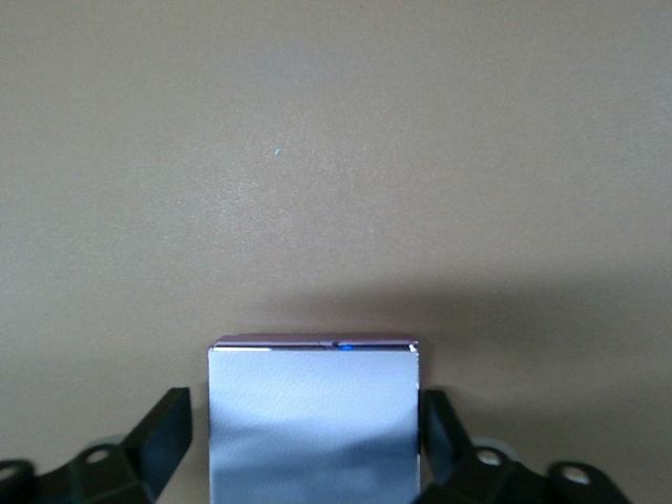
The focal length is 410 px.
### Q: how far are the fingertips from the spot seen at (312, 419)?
2.9 centimeters.

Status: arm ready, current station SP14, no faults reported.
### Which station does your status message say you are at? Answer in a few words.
Station SP14

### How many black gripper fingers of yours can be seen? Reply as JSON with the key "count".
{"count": 2}

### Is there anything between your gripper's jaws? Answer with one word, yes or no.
Yes

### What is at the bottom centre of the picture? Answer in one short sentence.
It is a smooth, pale blue rectangular item with a purplish top edge.

